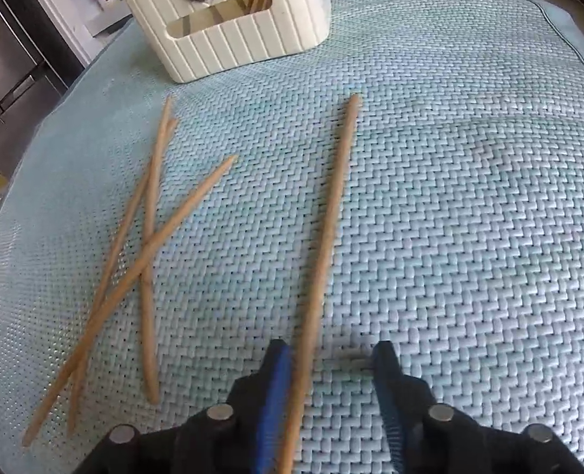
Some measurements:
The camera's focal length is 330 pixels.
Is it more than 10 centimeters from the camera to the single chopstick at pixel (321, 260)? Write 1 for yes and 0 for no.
1
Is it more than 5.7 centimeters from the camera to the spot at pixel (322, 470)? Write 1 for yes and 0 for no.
1
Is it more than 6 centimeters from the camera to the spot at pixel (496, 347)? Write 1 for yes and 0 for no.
1
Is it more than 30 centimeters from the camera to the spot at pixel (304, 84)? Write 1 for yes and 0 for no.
0
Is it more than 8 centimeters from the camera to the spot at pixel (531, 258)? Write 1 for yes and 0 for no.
1
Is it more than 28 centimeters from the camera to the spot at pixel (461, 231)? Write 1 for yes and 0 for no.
0
